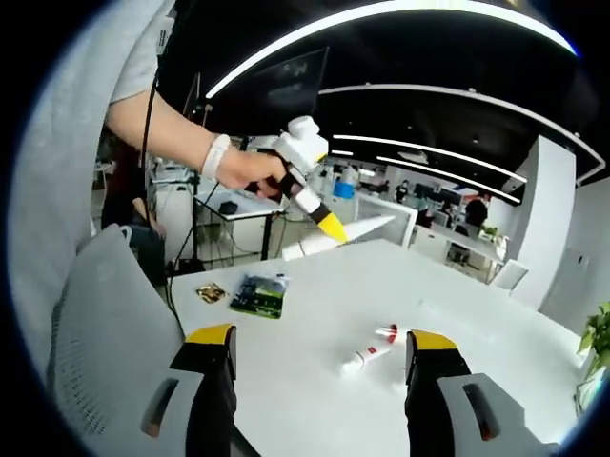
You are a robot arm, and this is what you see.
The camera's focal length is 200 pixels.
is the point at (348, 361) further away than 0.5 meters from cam Nope.
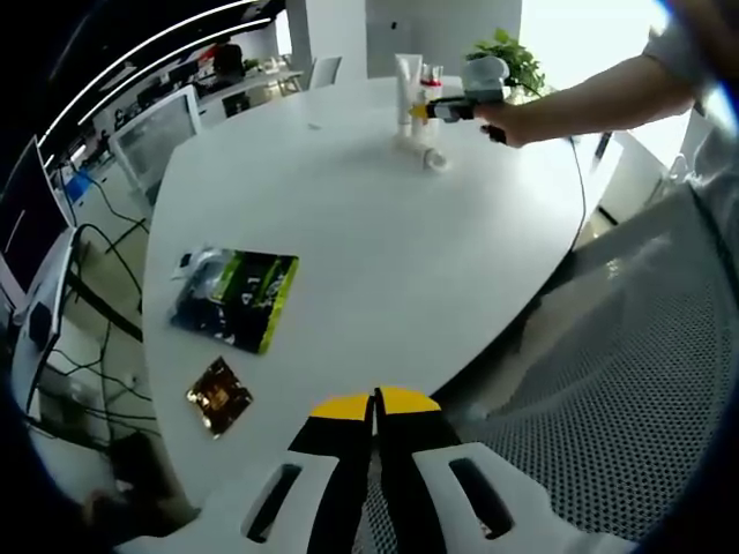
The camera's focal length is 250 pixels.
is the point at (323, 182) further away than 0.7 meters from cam Nope.
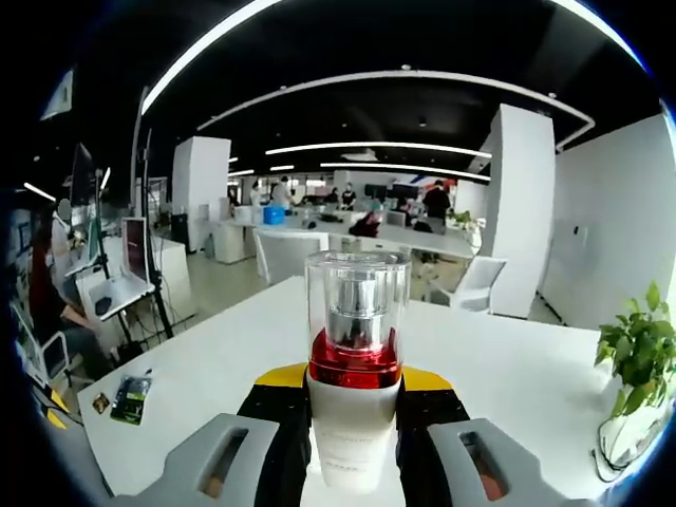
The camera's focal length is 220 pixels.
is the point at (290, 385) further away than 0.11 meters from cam Nope.
